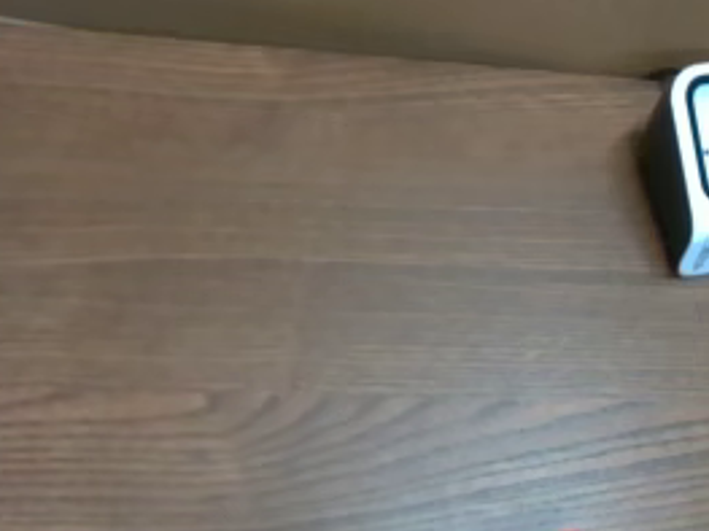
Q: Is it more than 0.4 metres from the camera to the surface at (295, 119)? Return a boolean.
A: True
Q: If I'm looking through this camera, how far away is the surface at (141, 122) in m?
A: Approx. 0.624 metres.
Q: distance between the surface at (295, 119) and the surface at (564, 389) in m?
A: Approx. 0.261 metres.
